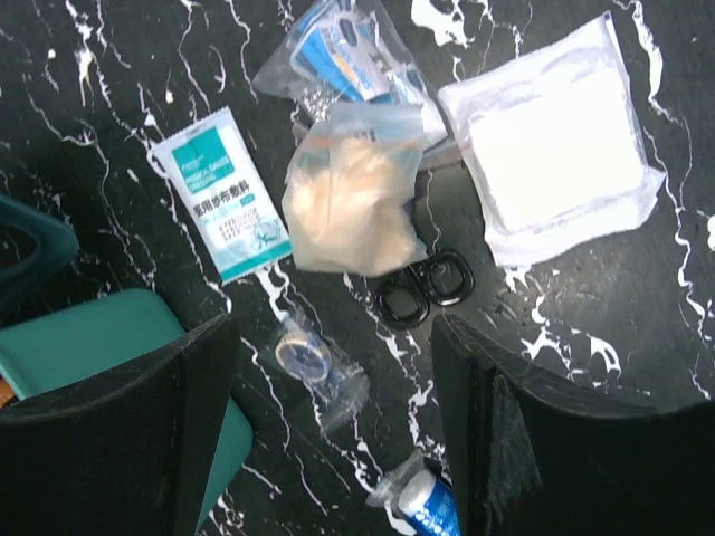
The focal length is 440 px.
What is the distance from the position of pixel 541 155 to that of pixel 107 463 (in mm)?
229

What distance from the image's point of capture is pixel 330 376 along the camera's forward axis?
0.289 m

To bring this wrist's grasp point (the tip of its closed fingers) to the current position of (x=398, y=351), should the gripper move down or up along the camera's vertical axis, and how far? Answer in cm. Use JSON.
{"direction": "down", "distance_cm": 3.5}

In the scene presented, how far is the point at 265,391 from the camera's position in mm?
314

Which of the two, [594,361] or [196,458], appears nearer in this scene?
[196,458]

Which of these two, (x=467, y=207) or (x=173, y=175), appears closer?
(x=467, y=207)

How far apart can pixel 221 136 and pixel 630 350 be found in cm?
28.1

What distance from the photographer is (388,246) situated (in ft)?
0.808

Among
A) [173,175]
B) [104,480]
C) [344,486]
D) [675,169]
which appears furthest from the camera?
[344,486]

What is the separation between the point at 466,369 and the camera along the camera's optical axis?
0.348 ft

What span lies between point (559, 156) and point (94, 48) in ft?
0.969

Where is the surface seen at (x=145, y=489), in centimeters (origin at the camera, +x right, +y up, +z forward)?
(-3.9, -4.0, 7.9)

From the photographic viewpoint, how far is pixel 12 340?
20.6 centimetres

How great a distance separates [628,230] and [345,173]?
164 millimetres

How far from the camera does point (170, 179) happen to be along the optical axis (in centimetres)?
29.2

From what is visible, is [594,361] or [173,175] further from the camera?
[173,175]

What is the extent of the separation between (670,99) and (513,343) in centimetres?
15.6

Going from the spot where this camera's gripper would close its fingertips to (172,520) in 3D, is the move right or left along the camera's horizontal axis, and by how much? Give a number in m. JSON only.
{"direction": "left", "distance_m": 0.031}

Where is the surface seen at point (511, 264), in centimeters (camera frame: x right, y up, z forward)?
(9.0, 0.5, 25.7)

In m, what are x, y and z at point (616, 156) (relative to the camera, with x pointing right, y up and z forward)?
(0.128, 0.057, 0.217)

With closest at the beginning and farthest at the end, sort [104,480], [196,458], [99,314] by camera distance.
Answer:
1. [104,480]
2. [196,458]
3. [99,314]

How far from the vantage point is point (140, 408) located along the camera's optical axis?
77 millimetres

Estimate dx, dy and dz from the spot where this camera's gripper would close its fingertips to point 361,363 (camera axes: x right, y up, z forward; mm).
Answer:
(10, -44, 145)

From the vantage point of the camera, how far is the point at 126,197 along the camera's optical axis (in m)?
0.302

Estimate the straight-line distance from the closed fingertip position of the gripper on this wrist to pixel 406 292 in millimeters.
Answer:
133

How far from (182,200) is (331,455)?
0.206 m

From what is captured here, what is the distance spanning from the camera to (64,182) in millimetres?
310
